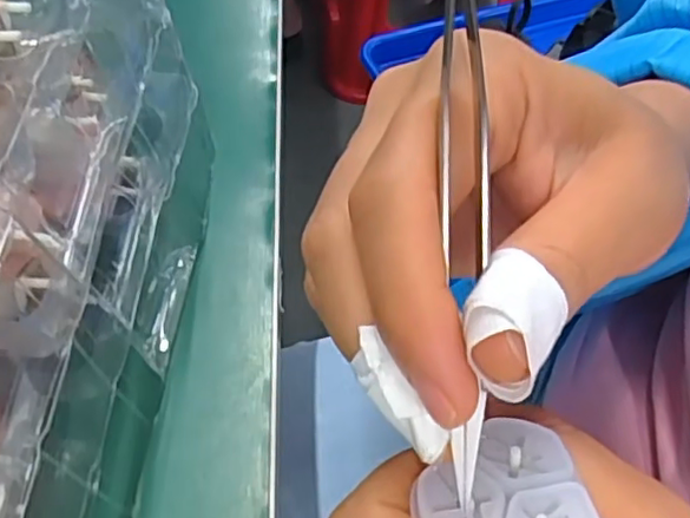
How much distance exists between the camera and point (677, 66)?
0.746 ft

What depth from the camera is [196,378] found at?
0.214m

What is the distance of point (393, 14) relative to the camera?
4.682 ft

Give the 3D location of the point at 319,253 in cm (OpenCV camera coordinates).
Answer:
(-0.5, -0.1, 14.3)

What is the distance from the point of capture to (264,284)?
23.3cm

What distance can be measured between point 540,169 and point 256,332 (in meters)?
0.109

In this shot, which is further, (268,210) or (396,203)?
(268,210)

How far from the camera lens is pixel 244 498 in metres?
0.196

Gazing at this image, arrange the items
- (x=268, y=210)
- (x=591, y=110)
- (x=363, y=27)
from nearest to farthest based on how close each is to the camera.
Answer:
(x=591, y=110) < (x=268, y=210) < (x=363, y=27)

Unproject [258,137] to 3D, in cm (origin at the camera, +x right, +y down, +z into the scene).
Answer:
(-3.3, -4.7, 27.1)

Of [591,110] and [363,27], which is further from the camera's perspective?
[363,27]

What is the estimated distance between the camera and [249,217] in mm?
248

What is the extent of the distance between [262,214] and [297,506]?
0.505ft

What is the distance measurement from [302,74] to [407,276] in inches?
47.20

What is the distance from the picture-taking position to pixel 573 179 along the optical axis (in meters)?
0.151

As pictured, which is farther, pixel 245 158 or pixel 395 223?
pixel 245 158

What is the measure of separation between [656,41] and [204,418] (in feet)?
0.650

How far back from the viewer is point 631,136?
0.153 metres

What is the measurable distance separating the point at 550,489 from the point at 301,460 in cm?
20.0

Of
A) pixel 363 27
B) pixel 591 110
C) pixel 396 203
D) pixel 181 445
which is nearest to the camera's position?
pixel 396 203

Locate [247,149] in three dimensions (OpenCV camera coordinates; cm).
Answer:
(-3.7, -4.1, 26.6)

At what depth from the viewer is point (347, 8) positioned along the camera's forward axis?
3.837 feet

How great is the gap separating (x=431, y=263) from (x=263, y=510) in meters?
0.104
